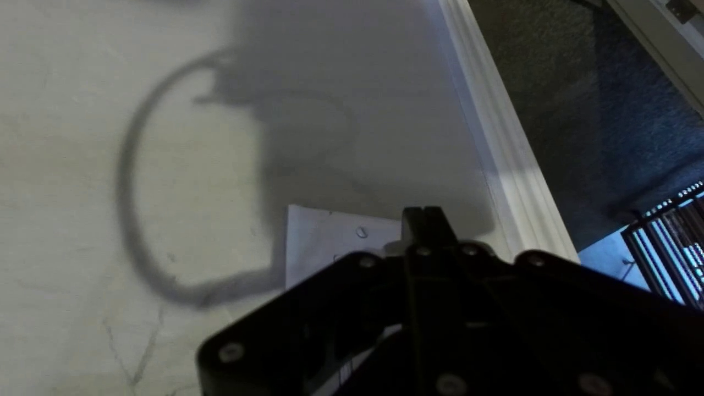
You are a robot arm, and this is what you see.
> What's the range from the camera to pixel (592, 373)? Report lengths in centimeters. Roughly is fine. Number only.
7
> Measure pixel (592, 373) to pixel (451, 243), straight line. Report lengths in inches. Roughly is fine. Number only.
3
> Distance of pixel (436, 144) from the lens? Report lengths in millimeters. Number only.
298
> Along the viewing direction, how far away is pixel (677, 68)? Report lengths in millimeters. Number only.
1150
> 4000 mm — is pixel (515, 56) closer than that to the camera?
yes
